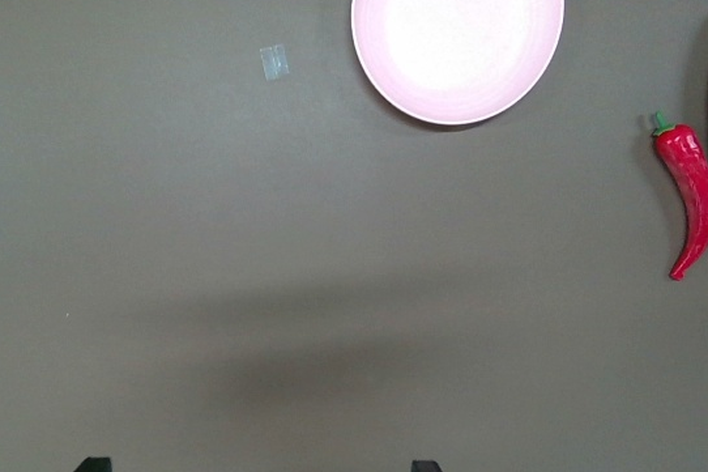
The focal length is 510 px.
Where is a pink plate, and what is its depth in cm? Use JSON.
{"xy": [457, 32], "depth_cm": 48.6}
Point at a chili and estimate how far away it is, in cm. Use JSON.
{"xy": [686, 200], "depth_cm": 51.5}
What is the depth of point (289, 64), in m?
0.50
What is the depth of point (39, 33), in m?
0.50
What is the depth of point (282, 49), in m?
0.50
